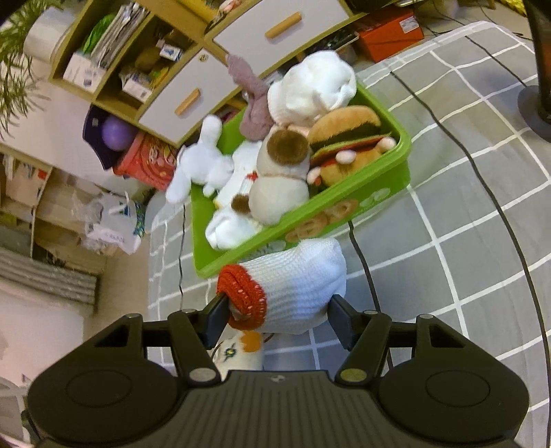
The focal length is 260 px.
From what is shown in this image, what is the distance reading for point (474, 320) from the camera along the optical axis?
152 mm

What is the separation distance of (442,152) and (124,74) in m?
0.939

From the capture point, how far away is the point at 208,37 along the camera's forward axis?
54.6cm

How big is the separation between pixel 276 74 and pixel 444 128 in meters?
0.695

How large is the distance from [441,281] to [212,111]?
2.801 ft

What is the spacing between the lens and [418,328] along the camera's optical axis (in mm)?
76

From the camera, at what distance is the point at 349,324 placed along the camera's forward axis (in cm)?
9.9

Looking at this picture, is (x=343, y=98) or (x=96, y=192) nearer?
(x=343, y=98)

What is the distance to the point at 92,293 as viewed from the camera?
167.2cm

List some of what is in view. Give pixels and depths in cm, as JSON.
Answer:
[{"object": "dog", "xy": [279, 182], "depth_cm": 20.8}, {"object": "white knitted sock", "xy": [292, 285], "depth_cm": 12.4}, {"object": "burger", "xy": [347, 134], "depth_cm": 18.7}, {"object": "green bin", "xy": [351, 210], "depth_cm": 23.3}]

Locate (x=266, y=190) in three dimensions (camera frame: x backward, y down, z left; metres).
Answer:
(-0.210, -0.040, 0.010)

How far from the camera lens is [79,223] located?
119.2 centimetres

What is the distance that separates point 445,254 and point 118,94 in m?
1.018

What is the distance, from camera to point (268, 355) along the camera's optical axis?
25.9 centimetres

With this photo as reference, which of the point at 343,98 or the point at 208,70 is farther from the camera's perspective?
the point at 208,70

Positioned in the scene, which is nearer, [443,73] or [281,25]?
[443,73]

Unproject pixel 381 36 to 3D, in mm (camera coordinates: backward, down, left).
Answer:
(-573, -642, -330)

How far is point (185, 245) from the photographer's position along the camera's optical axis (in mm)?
415
